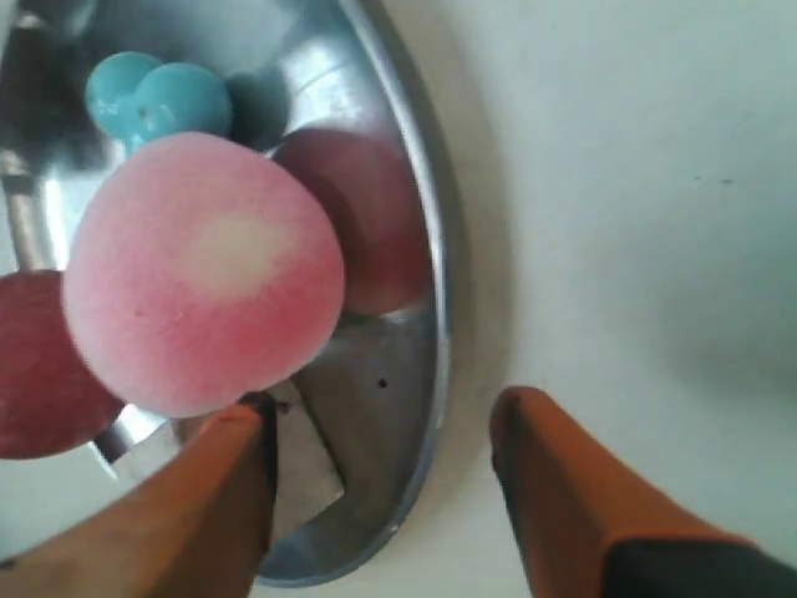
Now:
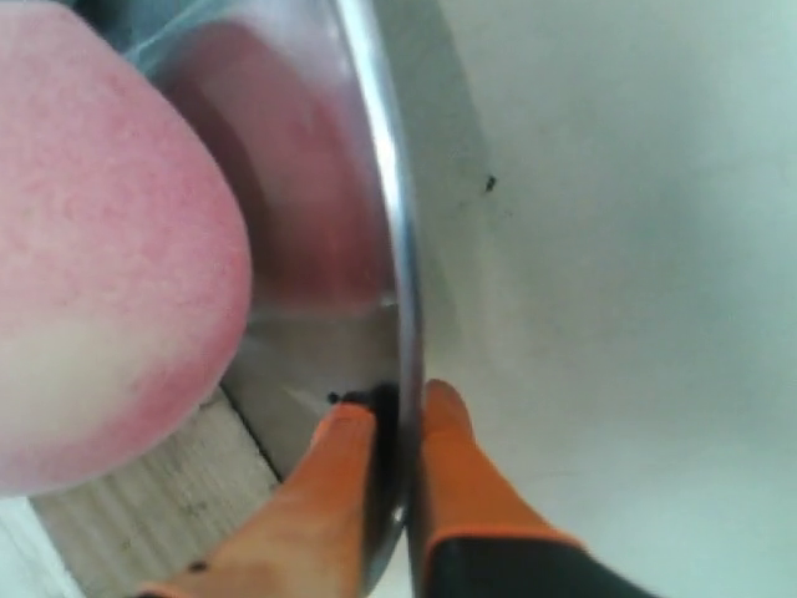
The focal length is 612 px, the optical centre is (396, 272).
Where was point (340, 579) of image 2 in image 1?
on the gripper
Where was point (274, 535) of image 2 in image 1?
on the gripper
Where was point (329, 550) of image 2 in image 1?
on the gripper
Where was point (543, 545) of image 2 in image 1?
on the gripper
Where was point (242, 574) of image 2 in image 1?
on the gripper
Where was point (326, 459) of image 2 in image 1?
on the gripper
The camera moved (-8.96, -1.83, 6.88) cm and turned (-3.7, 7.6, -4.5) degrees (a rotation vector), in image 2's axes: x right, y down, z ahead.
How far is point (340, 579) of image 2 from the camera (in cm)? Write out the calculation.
Match in image 1: it moves with the camera, so can't triangulate
Estimated depth: about 6.2 cm
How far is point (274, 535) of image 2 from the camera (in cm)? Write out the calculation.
Match in image 1: it moves with the camera, so can't triangulate
Estimated depth: about 7.0 cm
